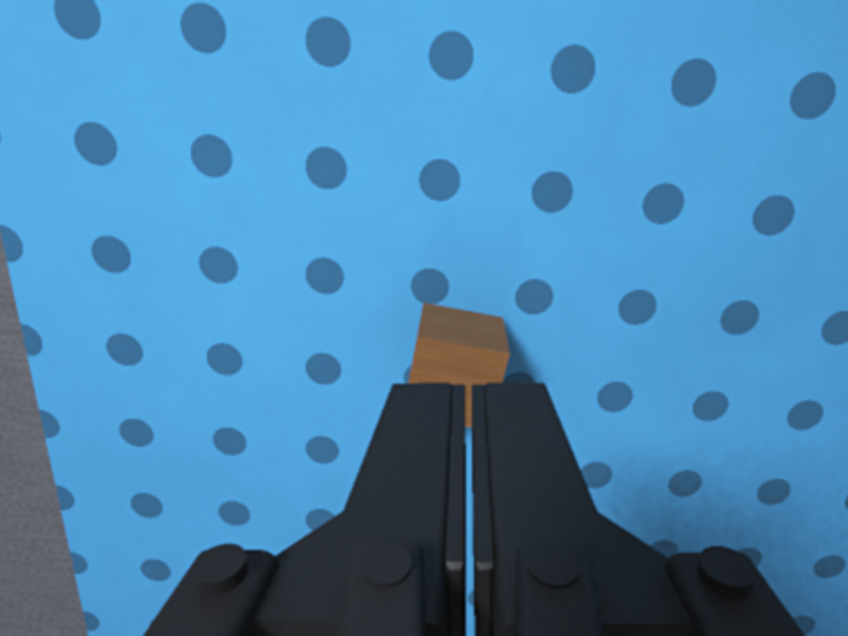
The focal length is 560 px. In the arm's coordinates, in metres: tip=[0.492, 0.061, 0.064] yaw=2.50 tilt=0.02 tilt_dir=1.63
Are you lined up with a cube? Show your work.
Cube: at (460, 348)
Going straight down, the gripper lands at: (463, 221)
Offset right in the picture ≈ -0.001 m
Offset up in the picture ≈ -0.041 m
Picture right, in the arm's axes = (cos(yaw), sin(yaw)) = (cos(2.50), sin(2.50)) = (-0.801, 0.598)
Picture up, in the arm's axes = (-sin(yaw), cos(yaw)) = (-0.598, -0.801)
Move = offset right × picture right + offset up × picture up = -0.001 × (-0.801, 0.598) + (-0.041) × (-0.598, -0.801) = (0.025, 0.032) m
Target = tip + move = (0.492, 0.061) + (0.025, 0.032) = (0.517, 0.093) m
Length of the move = √(0.025² + 0.032²) = 0.041 m
Lined up (within 0.02 m)? 0.041 ≥ 0.02, so no
